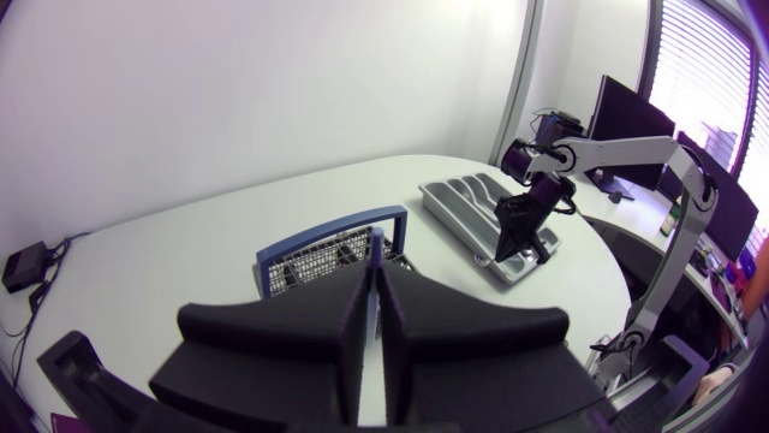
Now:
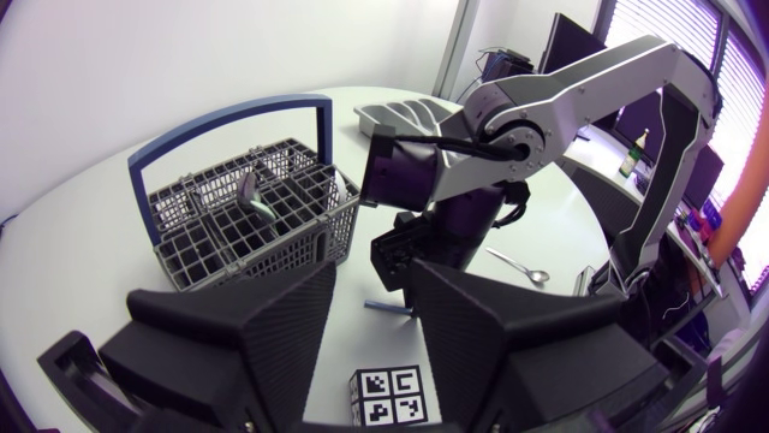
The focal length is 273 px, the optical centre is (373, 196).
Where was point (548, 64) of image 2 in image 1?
[597, 125]
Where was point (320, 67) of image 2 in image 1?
[387, 137]
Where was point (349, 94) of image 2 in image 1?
[412, 165]
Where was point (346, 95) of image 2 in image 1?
[410, 166]
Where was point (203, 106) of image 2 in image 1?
[282, 168]
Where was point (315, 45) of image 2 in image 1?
[384, 117]
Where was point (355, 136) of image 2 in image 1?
[418, 210]
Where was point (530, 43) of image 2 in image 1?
[582, 99]
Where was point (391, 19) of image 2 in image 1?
[452, 90]
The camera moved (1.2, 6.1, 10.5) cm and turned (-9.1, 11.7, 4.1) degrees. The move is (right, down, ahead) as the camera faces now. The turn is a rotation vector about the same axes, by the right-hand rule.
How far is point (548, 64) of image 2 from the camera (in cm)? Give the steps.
Match in image 1: (597, 125)
Lens distortion: too large to triangulate
Estimated depth ≈ 93.3 cm
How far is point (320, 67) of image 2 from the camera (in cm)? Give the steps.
Match in image 1: (387, 137)
Lens distortion: too large to triangulate
Estimated depth ≈ 80.7 cm
